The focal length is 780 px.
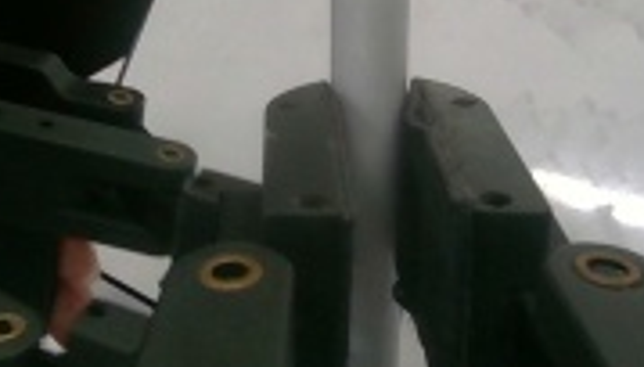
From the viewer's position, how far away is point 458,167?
0.272 feet

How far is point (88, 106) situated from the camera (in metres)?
0.159

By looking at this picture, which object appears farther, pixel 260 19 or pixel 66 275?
pixel 260 19

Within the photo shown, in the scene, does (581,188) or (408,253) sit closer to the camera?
(408,253)

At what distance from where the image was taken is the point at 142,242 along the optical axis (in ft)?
0.499

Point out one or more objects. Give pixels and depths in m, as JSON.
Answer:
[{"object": "white marker", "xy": [368, 70], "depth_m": 0.096}]

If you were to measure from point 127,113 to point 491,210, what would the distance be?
4.15 inches

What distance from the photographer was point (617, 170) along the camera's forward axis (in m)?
0.214

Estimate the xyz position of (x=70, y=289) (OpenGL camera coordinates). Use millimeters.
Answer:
(-55, -23, -172)

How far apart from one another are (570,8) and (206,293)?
196 millimetres

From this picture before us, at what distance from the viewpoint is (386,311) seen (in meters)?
0.107

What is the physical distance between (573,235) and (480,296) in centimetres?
14.9

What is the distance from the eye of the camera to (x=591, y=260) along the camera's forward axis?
7.5 centimetres

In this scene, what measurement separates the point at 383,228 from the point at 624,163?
0.132 m

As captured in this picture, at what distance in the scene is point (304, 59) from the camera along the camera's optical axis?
11.55 inches

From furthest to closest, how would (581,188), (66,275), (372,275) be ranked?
(581,188), (66,275), (372,275)

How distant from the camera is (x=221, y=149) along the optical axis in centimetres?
30.8

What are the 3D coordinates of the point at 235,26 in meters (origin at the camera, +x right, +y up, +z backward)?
(-0.036, 0.066, -0.321)
